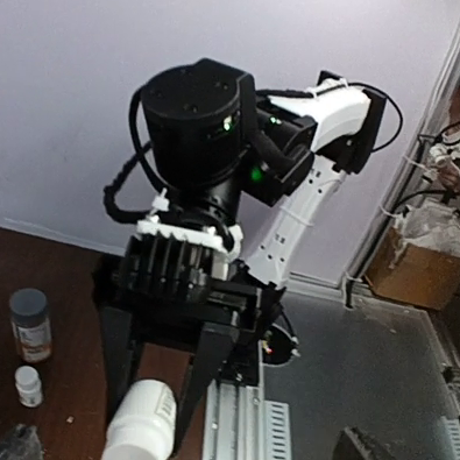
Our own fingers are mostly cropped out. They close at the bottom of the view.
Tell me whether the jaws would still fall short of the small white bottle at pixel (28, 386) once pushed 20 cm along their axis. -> Yes.
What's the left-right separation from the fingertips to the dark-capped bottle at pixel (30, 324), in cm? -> Close to 20.8 cm left.
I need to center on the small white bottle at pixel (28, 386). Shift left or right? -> Going by the photo, left.
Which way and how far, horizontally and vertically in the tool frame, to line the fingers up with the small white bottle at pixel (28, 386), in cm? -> Move 20.3 cm left and 25.6 cm down.
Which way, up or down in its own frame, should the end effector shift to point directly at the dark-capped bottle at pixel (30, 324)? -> Shift down.
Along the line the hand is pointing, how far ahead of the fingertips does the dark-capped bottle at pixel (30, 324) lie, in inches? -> About 13.2 in.
